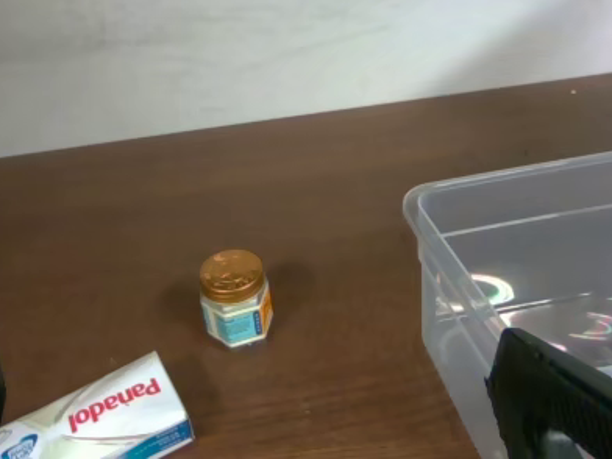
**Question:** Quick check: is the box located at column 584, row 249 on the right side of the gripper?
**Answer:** yes

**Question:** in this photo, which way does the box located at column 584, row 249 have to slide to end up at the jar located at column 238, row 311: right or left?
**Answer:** left

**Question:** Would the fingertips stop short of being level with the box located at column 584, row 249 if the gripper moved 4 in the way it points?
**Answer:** yes

